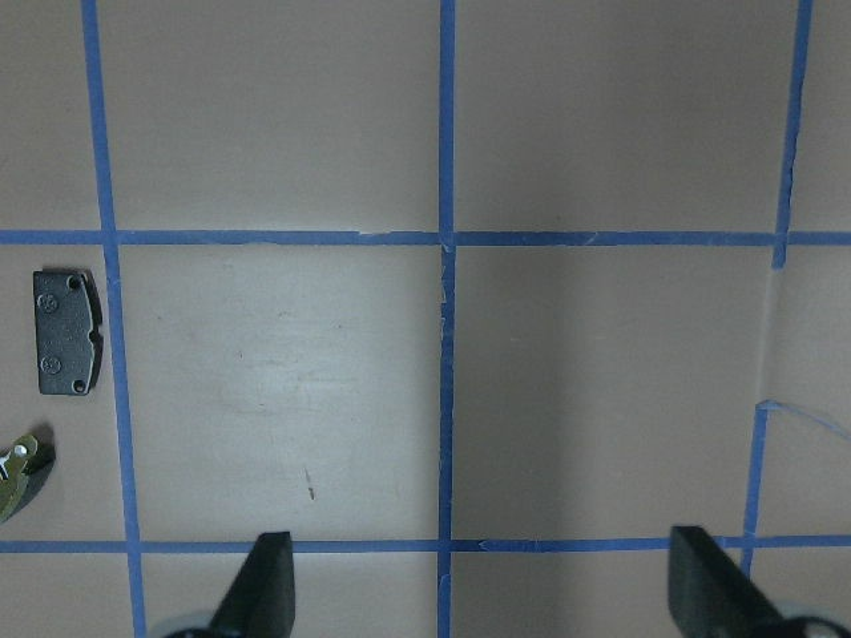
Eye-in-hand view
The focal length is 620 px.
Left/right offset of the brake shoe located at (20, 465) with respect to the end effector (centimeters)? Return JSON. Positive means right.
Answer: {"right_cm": -30.9}
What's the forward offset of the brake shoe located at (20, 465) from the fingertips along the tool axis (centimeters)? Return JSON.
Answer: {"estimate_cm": 27.3}
